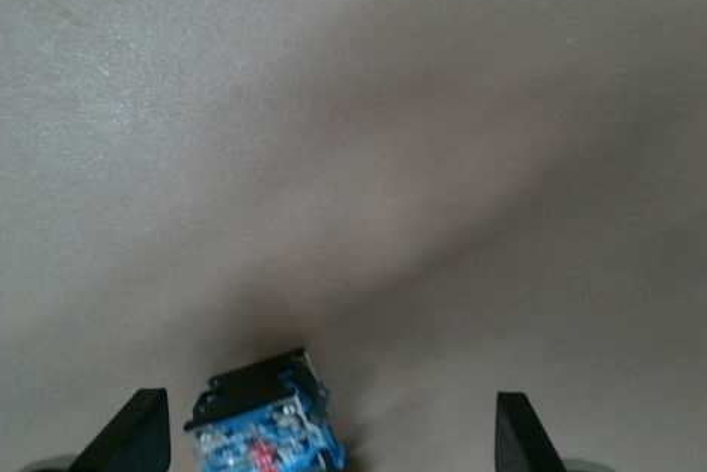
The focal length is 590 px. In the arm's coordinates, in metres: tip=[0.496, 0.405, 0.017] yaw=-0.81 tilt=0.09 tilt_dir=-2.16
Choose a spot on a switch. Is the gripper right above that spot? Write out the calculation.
Switch: pixel (261, 457)
Where the gripper would land: (341, 371)
Error right in the picture ≈ -0.020 m
Error up in the picture ≈ -0.008 m
Picture right, in the arm's axes = (cos(yaw), sin(yaw)) = (cos(-0.81), sin(-0.81)) = (0.689, -0.724)
Picture up, in the arm's axes = (-sin(yaw), cos(yaw)) = (0.724, 0.689)
Move = error right × picture right + error up × picture up = -0.020 × (0.689, -0.724) + (-0.008) × (0.724, 0.689) = (-0.020, 0.009) m
New position = tip + move = (0.496, 0.405) + (-0.020, 0.009) = (0.476, 0.414) m
Distance to move = √((-0.020)² + 0.009²) = 0.022 m
Lined up (within 0.02 m)? 0.022 ≥ 0.02, so no
